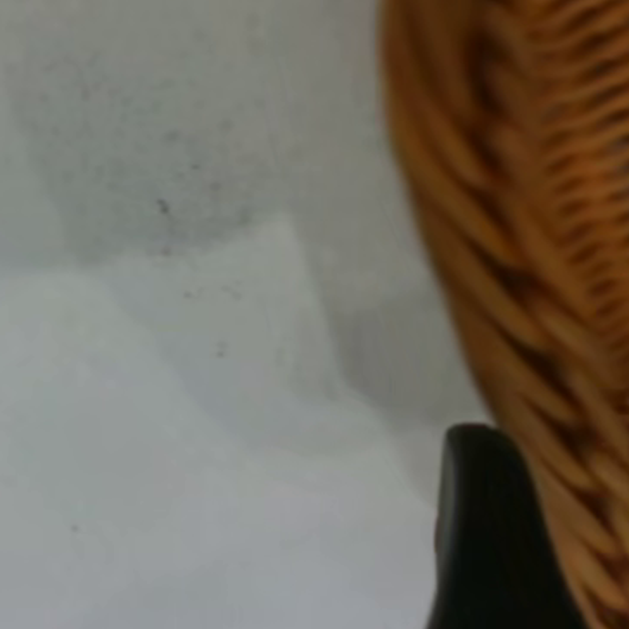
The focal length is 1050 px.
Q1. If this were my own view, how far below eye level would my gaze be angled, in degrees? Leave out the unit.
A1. 58

